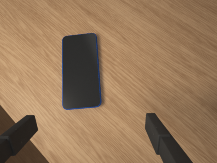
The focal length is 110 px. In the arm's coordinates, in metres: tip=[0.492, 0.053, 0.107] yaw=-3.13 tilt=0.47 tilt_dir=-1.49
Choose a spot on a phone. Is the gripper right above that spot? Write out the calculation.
Phone: at (80, 72)
Going straight down, the gripper lands at: (105, 110)
Gap right in the picture ~ -0.047 m
Gap up in the picture ~ 0.076 m
Picture right, in the arm's axes = (cos(yaw), sin(yaw)) = (cos(-3.13), sin(-3.13)) = (-1.000, -0.012)
Picture up, in the arm's axes = (-sin(yaw), cos(yaw)) = (0.012, -1.000)
Move = gap right * picture right + gap up * picture up = -0.047 * (-1.000, -0.012) + 0.076 * (0.012, -1.000) = (0.048, -0.075) m
New position = tip + move = (0.492, 0.053) + (0.048, -0.075) = (0.540, -0.022) m
Distance to move = sqrt(0.048**2 + (-0.075)**2) = 0.089 m
Lined up (within 0.02 m)? 0.089 >= 0.02, so no
